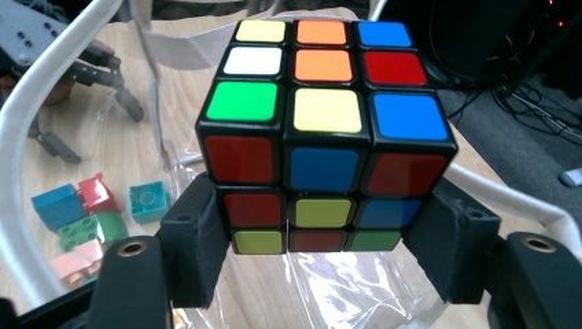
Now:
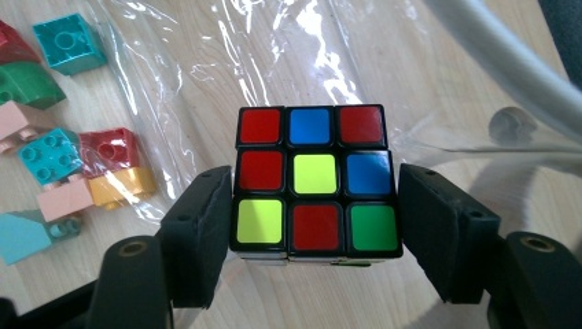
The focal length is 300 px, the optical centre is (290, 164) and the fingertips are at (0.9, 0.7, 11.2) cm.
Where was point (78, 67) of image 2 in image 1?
[149, 218]
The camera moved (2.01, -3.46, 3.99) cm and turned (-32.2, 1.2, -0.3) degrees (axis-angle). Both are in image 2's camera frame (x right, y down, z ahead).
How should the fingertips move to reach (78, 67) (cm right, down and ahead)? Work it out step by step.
Match in image 1: (149, 218)
Lens distortion: small
Corrected for the turn = (149, 218) rotated by (32.2, -1.2, 0.3) degrees = (132, 42)
Shift in x = 132 - 78 = 54 px
Pixels from centre = 132 - 290 = -158 px
Depth = (focal length × move right - pixels from centre × move ahead) / shift = (300 × 2.01 - (-158) × 3.99) / 54 = (603 - (-630.42)) / 54 = 1233.42 / 54 = 22.8 cm
Right of the camera ≈ -16.3 cm
Down from the camera ≈ -7.5 cm
Offset = (right, down, depth) - fingertips = (-16.3, -7.5, 22.8) - (0.9, 0.7, 11.2) = (-17.2, -8.2, 11.6) cm
Between the fingers? no
